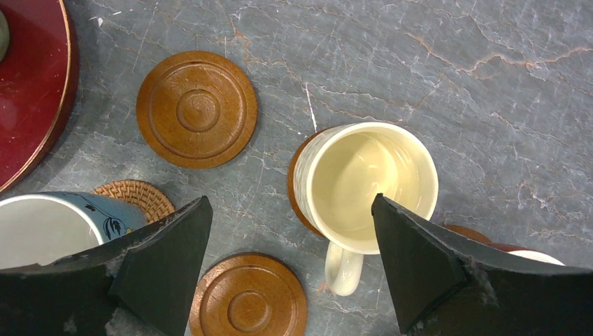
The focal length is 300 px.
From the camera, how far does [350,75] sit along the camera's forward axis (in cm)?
30.1

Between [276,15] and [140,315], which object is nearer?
[140,315]

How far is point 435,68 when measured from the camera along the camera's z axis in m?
0.309

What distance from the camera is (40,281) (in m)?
0.050

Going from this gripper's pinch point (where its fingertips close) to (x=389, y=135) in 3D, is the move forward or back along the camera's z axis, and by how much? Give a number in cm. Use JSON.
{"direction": "forward", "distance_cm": 7.3}

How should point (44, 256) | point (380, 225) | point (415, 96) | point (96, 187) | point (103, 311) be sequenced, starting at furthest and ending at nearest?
point (415, 96), point (96, 187), point (44, 256), point (380, 225), point (103, 311)

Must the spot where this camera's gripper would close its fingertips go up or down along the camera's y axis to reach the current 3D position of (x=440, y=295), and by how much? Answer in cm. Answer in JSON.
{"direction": "down", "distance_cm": 1.7}

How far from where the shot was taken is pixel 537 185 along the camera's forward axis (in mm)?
317

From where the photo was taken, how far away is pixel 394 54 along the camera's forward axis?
30.5cm

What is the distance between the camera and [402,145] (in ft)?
0.734

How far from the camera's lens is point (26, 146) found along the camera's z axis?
27.1 cm

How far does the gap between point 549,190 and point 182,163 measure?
1.235 feet

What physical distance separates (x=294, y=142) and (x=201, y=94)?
0.098 meters

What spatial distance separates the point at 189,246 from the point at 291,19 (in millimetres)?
255

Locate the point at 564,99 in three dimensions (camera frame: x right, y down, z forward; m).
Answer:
(0.289, -0.075, 0.321)

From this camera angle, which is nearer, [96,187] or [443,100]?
[96,187]

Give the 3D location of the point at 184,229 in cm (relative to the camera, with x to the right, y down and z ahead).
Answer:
(-4.1, 2.2, 11.2)

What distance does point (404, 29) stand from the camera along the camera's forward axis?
0.307 m

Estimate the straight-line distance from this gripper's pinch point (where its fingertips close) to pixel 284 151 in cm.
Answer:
14.9

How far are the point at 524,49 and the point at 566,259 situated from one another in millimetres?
228

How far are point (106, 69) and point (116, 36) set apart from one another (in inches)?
1.31

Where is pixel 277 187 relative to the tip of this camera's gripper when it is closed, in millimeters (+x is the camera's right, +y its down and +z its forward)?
(-15, 2, 144)

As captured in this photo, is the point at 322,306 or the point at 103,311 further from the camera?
the point at 322,306

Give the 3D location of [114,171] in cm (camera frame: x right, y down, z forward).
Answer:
(-16.9, 0.3, 28.1)

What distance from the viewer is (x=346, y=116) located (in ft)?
0.985

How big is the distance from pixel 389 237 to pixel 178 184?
0.723ft

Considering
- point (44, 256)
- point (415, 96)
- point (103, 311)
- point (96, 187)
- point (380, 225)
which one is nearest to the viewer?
point (103, 311)
